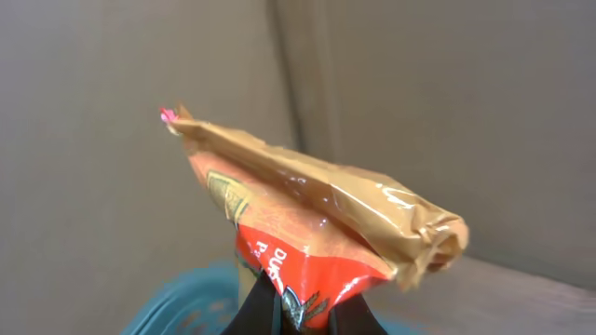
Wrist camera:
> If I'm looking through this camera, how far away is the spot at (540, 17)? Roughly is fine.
Around 34 cm.
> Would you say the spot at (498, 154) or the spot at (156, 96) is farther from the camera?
I think the spot at (498, 154).
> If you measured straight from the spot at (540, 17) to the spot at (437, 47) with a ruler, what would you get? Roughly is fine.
About 11 cm apart.
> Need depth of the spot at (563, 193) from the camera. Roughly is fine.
43 cm, roughly.
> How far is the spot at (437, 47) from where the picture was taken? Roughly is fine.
Depth: 42 cm.
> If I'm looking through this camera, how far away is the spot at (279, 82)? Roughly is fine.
The camera is 59 cm from the spot at (279, 82).
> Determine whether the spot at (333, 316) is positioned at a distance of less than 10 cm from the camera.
yep
